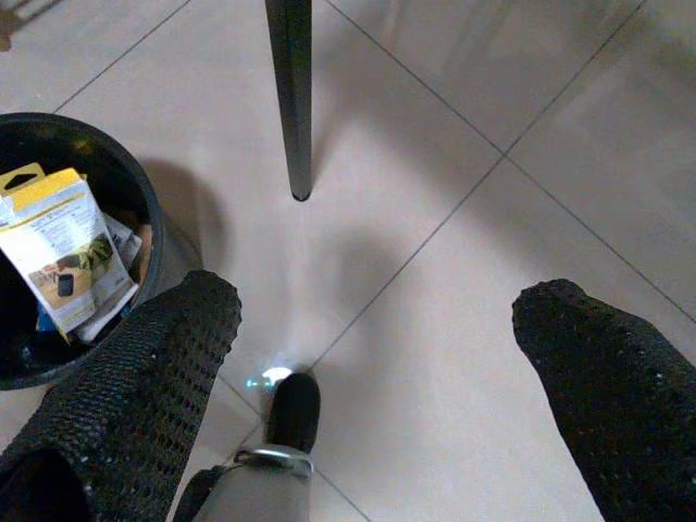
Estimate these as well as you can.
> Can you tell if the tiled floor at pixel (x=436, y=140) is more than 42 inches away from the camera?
nope
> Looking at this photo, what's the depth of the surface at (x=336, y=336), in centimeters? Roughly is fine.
64 centimeters
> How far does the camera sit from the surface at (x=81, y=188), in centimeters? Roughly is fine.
49 centimeters
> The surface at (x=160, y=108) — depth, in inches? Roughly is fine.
28 inches
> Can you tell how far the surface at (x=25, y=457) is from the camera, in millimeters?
55 millimeters
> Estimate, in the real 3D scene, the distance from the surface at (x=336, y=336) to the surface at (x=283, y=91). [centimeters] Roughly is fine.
35 centimeters
